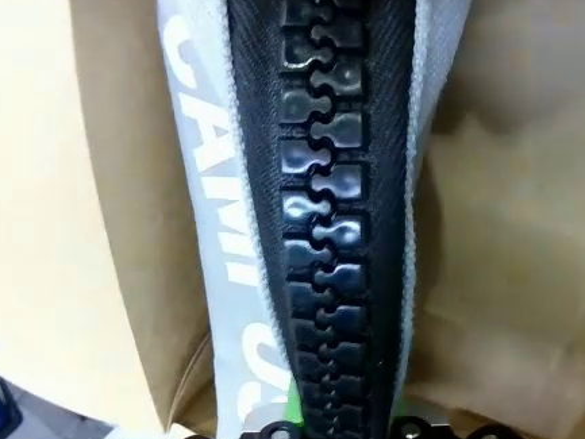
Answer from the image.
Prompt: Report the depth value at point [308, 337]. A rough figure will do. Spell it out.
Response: Eighty-five millimetres

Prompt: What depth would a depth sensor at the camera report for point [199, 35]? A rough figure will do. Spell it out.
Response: Eighty-four millimetres

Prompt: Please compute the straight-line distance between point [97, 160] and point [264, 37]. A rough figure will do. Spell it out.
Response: Eighty-eight millimetres

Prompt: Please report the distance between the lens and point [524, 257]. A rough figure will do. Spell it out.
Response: One hundred seventy-six millimetres

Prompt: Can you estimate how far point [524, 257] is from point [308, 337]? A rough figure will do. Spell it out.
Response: One hundred twenty-six millimetres

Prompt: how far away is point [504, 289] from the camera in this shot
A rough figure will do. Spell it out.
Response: One hundred eighty-six millimetres

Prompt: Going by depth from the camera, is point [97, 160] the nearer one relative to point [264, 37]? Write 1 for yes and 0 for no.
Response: 0

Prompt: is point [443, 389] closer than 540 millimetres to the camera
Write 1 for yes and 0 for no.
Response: 1

